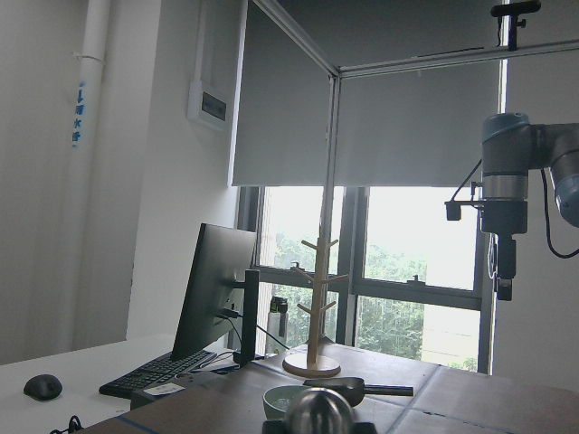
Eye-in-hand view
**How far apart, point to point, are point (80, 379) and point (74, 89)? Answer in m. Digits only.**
2.00

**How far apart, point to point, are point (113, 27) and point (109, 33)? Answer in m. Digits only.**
0.04

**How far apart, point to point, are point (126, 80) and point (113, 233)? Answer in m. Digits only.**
0.89

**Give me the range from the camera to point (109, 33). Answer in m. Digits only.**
2.51

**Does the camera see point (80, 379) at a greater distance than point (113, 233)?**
no

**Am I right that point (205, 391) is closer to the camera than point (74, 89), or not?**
yes

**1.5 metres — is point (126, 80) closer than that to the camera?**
no

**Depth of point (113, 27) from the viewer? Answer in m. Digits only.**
2.51

